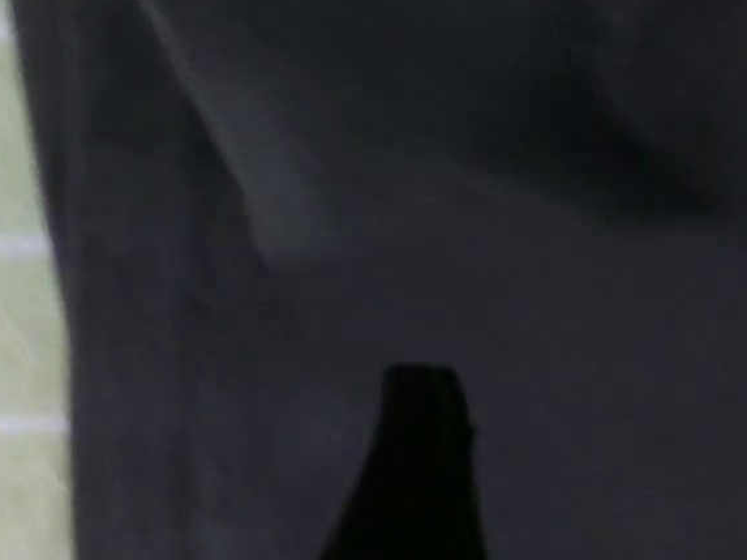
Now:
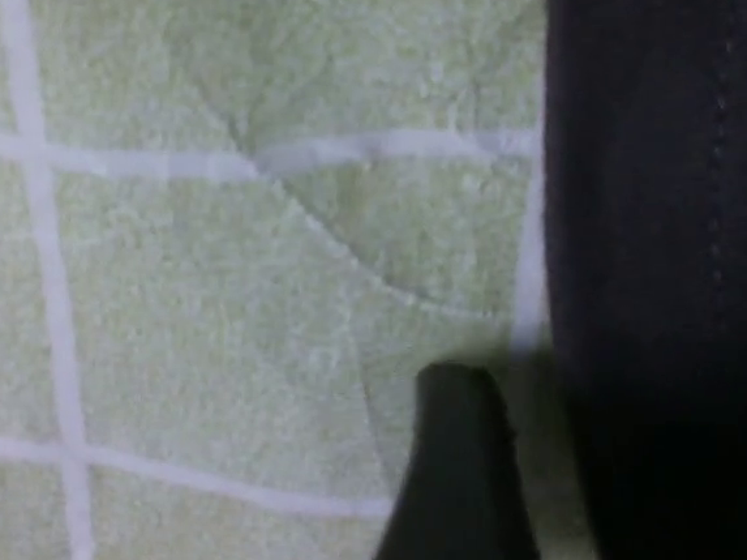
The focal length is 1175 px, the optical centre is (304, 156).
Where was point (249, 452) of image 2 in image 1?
out of view
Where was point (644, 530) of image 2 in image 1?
out of view
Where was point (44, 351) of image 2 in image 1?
out of view
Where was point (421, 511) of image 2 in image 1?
on the gripper
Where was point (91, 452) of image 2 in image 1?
out of view
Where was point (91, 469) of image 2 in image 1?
out of view
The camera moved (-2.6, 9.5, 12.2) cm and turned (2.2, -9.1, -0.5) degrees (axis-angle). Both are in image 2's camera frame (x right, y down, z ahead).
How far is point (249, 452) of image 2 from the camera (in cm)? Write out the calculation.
Match in image 1: out of view, so can't triangulate
Estimated depth ≈ 12.5 cm
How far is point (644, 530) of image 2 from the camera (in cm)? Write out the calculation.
Match in image 1: out of view, so can't triangulate
Estimated depth ≈ 11.5 cm
